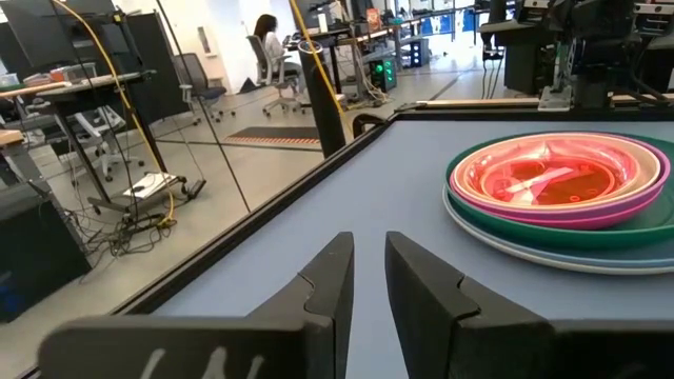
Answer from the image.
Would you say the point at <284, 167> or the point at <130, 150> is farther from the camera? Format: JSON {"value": "point at <130, 150>"}
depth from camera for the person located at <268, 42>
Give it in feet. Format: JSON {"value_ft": 14.8}
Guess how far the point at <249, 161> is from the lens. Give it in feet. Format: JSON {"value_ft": 11.3}
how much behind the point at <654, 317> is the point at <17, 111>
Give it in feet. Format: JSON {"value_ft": 8.3}
